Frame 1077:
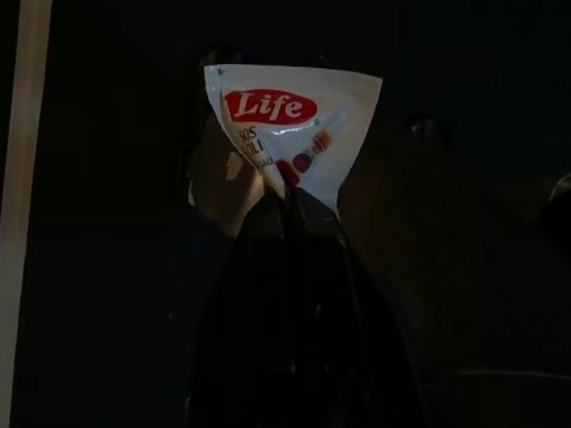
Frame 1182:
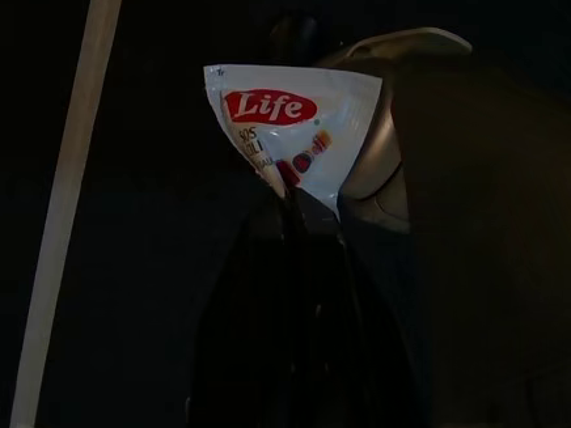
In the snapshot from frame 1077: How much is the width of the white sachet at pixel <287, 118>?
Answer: approximately 1.5 in
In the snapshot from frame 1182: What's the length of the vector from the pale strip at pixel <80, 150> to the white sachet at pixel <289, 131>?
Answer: approximately 22.7 in
